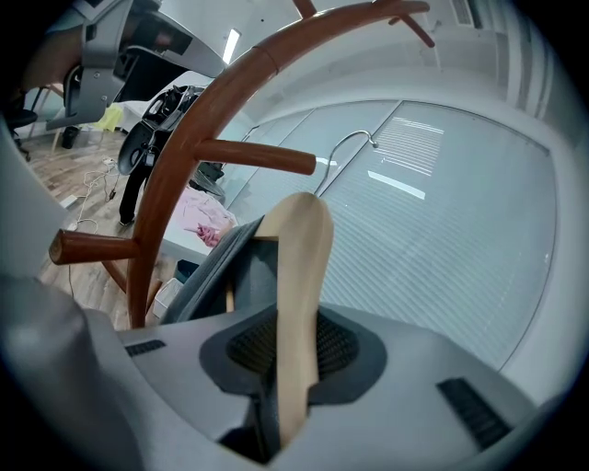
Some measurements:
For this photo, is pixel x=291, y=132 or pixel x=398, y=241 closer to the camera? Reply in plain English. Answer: Between pixel x=398, y=241 and pixel x=291, y=132, the nearer to the camera turns out to be pixel x=398, y=241.
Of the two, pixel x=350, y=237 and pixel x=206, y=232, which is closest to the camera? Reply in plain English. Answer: Between pixel x=350, y=237 and pixel x=206, y=232, the one more in the foreground is pixel x=350, y=237.
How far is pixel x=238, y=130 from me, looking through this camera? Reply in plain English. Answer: Pixel x=238, y=130 lies at roughly 318 cm from the camera.
